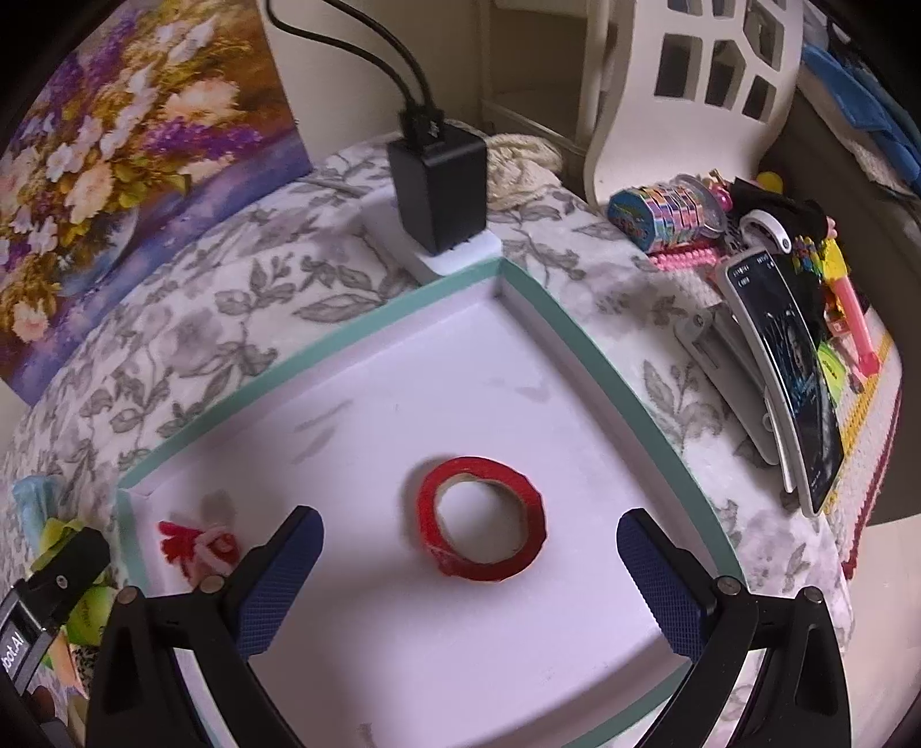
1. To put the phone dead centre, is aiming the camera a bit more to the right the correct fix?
Yes
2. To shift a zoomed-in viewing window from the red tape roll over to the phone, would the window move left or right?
Right
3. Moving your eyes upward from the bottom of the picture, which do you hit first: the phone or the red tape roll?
The red tape roll
